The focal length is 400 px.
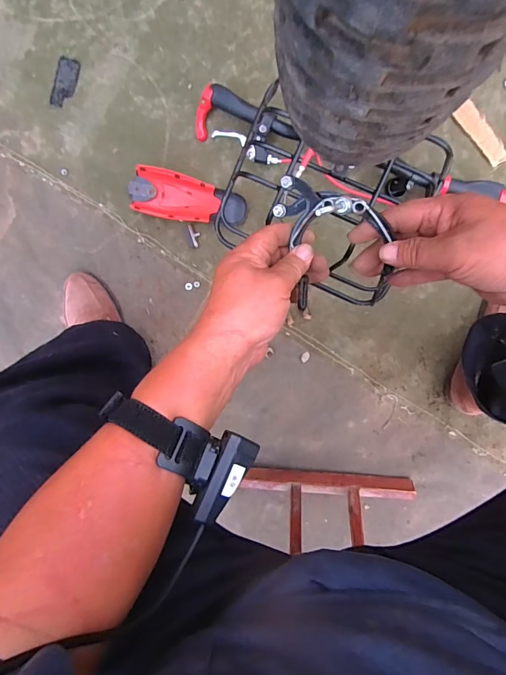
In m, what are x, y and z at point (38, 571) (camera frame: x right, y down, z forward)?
(-0.120, 0.130, 0.229)

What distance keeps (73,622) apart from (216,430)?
20.65 inches

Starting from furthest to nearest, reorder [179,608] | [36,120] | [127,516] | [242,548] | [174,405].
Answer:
[36,120], [242,548], [179,608], [174,405], [127,516]

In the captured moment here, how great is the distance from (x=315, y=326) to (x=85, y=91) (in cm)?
58.1

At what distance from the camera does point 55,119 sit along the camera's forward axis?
0.707 m

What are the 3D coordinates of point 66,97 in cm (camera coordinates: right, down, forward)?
(-32.9, -42.5, 69.8)

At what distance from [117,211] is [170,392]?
0.542m

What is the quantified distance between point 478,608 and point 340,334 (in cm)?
48.4

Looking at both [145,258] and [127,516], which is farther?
[145,258]

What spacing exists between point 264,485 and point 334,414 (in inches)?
7.19

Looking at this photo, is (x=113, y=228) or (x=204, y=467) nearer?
(x=204, y=467)

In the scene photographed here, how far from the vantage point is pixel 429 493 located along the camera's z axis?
731 millimetres

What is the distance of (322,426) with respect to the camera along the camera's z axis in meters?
0.735

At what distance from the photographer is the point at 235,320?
0.306 metres

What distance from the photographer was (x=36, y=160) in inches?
28.35

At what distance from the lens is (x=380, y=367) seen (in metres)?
0.720

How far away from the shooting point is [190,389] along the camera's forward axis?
29.4 cm

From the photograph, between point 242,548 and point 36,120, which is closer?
point 242,548

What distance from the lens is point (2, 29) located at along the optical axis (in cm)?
69.0

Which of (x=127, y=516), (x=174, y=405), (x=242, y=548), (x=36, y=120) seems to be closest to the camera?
(x=127, y=516)

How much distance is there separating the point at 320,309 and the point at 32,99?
63.5 cm

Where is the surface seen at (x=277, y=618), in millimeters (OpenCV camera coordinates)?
(15, 171, 250)

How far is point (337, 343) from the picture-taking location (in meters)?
0.719
